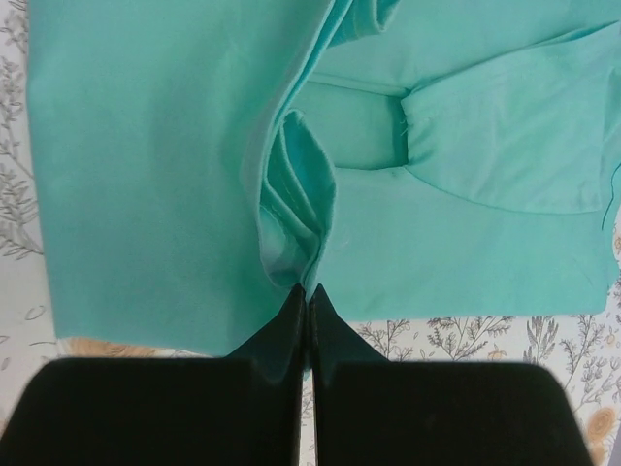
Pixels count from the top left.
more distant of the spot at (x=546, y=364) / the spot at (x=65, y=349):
the spot at (x=546, y=364)
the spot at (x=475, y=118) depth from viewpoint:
250 millimeters
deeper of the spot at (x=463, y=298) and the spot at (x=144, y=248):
the spot at (x=463, y=298)
